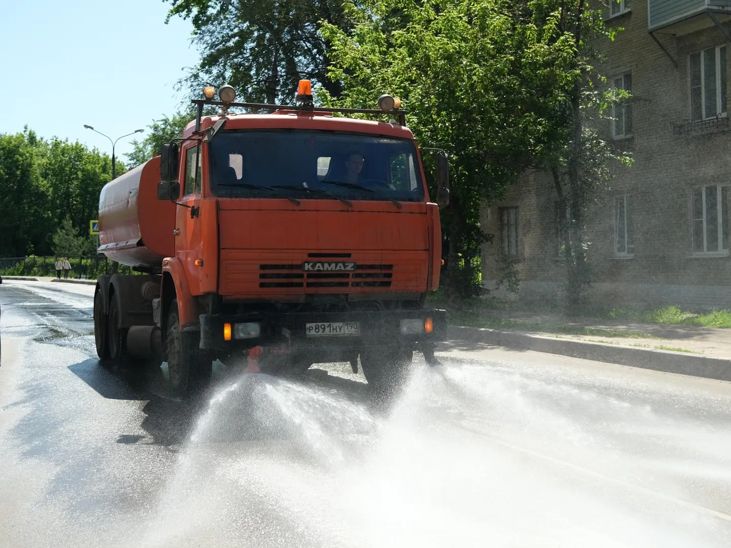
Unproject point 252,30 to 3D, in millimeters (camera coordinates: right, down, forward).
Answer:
(-3922, -8448, 31747)

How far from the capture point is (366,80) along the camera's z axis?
813 inches

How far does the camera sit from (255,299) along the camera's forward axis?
7.94 m

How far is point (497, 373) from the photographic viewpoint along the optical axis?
35.6 ft

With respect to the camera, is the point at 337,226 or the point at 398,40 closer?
the point at 337,226

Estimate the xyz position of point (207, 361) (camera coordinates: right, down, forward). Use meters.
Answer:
(-1.45, 0.80, 8.40)

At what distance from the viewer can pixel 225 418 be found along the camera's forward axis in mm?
7763

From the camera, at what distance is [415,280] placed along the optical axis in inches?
331

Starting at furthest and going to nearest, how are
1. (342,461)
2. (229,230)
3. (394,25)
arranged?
(394,25) > (229,230) > (342,461)

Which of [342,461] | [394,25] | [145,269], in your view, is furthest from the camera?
[394,25]

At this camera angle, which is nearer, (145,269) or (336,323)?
(336,323)

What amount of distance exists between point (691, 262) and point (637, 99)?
4546mm

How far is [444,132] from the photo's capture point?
18.8 meters

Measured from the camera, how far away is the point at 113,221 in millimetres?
11987

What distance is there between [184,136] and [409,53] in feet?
35.8

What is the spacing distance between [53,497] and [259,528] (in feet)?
4.95

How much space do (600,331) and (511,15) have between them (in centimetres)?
865

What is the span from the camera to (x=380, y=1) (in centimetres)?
2094

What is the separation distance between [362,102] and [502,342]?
723 centimetres

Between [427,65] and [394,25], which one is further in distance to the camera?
[394,25]

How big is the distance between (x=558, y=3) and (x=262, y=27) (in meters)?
14.6

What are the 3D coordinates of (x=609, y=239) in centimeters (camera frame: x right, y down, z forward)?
(647, -91, 2436)

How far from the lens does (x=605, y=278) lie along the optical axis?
24417mm
